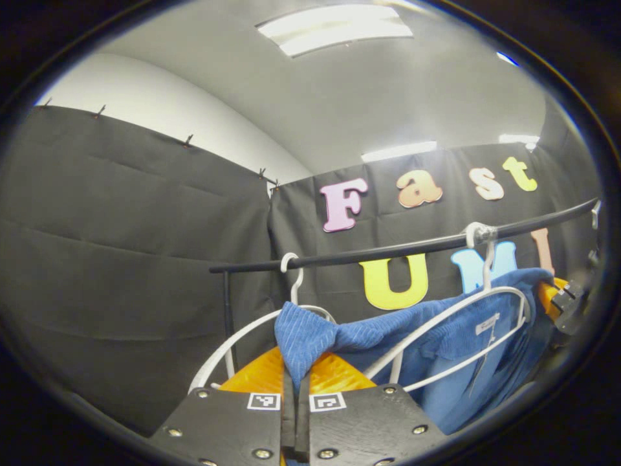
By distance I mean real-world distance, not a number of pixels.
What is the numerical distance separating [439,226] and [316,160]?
8.266ft

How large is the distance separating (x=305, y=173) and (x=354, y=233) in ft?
6.913

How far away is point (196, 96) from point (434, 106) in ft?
8.242

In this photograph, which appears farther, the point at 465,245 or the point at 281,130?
the point at 281,130

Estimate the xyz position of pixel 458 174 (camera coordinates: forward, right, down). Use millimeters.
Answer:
(889, 830, -365)

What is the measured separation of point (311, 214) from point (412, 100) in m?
1.913

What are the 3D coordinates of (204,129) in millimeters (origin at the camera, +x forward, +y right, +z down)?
(1387, -871, -1010)

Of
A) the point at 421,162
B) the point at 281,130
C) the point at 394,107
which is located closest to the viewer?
the point at 421,162

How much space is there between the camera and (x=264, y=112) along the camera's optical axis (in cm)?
199.8

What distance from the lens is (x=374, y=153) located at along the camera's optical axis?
2.680 meters

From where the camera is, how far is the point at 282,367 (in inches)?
3.73

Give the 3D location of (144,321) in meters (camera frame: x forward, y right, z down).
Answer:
(0.544, -0.642, 0.402)

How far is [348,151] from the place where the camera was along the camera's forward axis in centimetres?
272.9

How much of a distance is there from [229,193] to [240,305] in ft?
2.395

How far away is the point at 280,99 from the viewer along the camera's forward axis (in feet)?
5.958

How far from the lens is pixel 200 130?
4.394ft

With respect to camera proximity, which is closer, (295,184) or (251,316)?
(251,316)

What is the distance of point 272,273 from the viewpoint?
115.7 cm

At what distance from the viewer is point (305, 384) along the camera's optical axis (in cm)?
7.7

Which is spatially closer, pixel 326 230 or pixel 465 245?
pixel 465 245

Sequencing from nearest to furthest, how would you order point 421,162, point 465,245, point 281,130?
point 465,245
point 421,162
point 281,130

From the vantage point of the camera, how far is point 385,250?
25.4 cm

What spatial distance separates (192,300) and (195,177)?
0.730 meters
